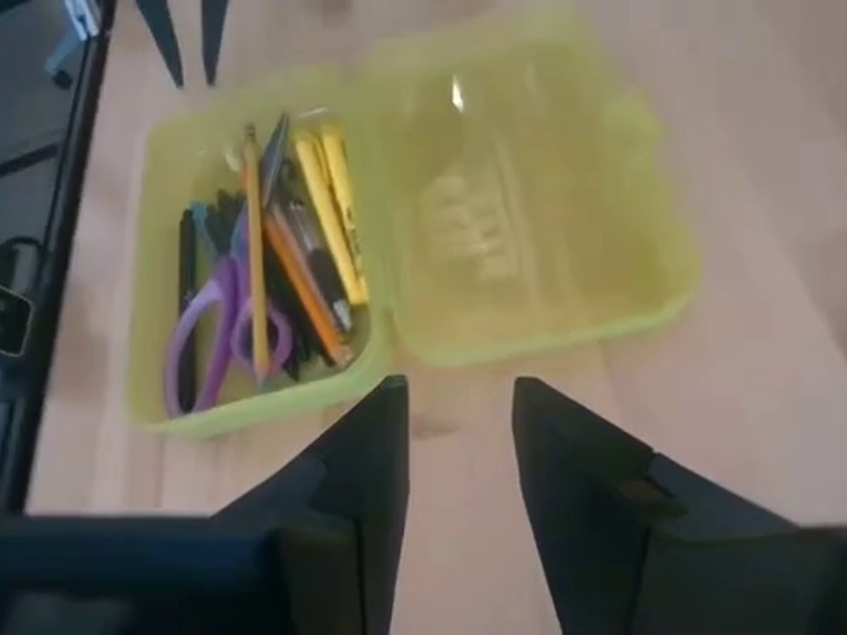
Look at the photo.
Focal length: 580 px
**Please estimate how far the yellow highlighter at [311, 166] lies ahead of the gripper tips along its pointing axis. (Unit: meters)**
0.267 meters

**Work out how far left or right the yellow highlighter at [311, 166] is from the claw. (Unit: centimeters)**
left: 6.8 centimeters

